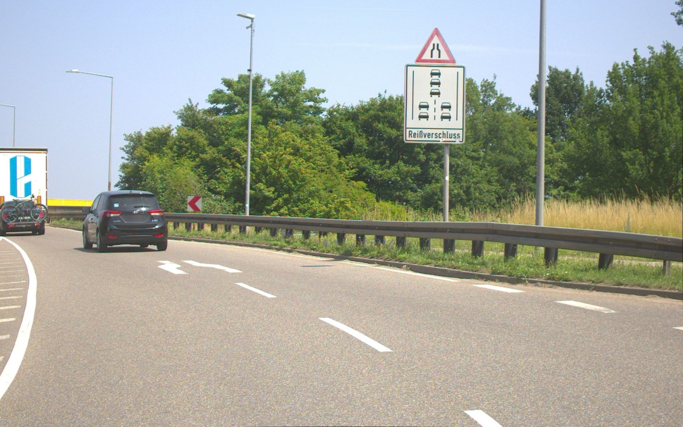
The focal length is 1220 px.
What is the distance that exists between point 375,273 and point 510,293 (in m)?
4.60

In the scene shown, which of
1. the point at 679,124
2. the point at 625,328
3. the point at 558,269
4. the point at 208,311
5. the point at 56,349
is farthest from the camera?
the point at 679,124

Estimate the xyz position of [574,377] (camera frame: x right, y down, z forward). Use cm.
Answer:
(184, 130, 950)

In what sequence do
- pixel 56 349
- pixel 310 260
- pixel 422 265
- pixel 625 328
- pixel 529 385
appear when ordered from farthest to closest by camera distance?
pixel 310 260, pixel 422 265, pixel 625 328, pixel 56 349, pixel 529 385

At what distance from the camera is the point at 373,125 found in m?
69.3

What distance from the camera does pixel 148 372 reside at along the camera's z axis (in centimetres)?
999

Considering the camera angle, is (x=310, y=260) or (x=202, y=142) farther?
(x=202, y=142)

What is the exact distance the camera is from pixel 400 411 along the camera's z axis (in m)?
8.20

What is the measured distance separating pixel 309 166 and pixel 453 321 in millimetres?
43512

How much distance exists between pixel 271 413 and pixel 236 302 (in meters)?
7.74

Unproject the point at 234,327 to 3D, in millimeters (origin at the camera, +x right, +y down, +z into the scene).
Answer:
(-1130, 1261, 13097)

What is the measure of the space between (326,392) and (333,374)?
81 cm

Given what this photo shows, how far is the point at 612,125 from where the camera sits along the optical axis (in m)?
71.6

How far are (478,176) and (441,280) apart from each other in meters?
49.0

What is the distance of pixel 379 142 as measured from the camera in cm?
6773

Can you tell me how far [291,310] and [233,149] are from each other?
171 feet

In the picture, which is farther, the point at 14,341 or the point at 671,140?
the point at 671,140

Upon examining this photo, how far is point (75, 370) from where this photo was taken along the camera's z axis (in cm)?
1019

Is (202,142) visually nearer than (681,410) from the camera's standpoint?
No

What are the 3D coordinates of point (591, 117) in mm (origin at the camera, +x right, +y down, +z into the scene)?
(14458, -5184, 69804)

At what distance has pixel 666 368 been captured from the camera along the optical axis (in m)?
9.82

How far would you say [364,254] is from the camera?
1005 inches

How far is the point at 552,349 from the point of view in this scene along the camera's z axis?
1096 centimetres
